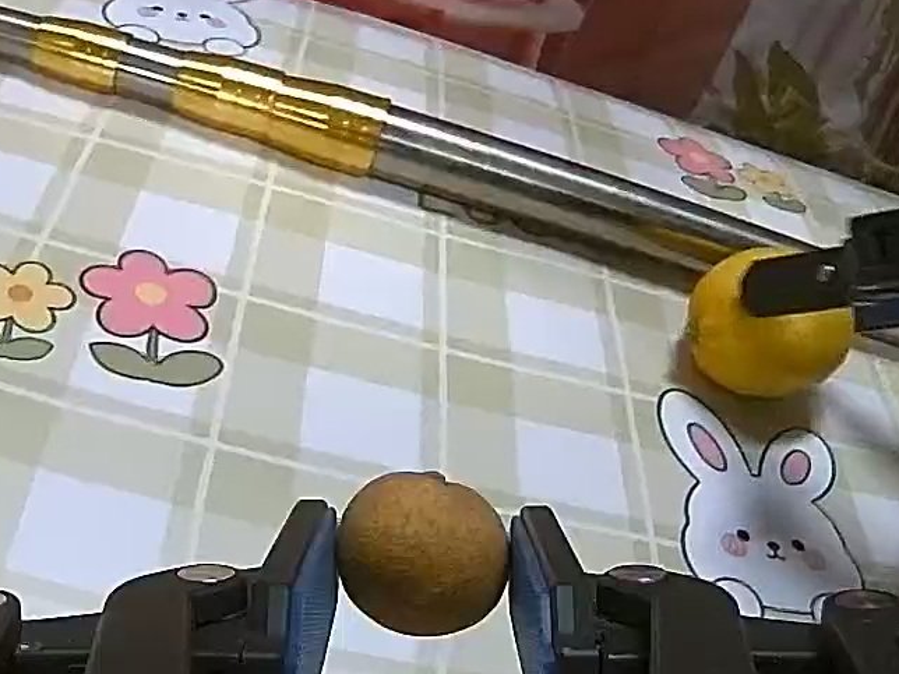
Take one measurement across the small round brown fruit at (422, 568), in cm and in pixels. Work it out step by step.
Actual size ≈ 2.2 cm
Endpoints: (422, 472), (422, 635)
Size in pixels = 635 - 472 = 163 px
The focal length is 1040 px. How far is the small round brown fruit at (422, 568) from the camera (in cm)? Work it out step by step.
Depth = focal length · actual size / size in pixels = 1040 · 2.2 / 163 = 14.0 cm
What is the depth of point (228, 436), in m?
0.266
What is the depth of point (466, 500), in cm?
13.9
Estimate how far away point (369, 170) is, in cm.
37.9
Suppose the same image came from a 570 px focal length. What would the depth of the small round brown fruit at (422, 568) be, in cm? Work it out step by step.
Depth = focal length · actual size / size in pixels = 570 · 2.2 / 163 = 7.7 cm
